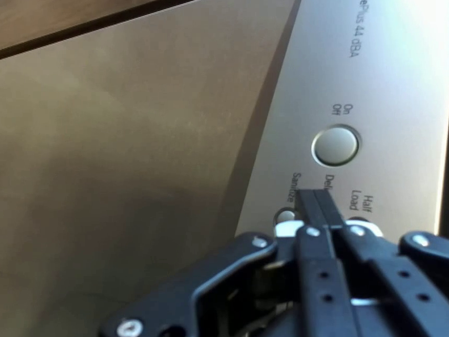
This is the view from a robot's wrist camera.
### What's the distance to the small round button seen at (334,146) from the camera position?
7.7 in

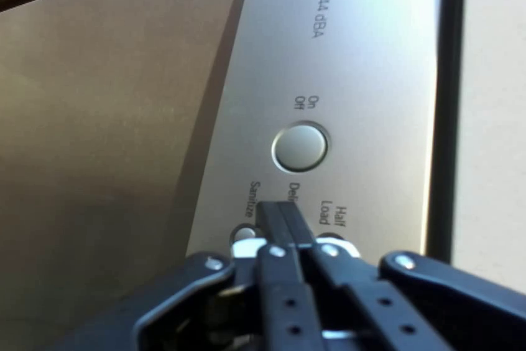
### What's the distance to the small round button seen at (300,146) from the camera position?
7.6 in

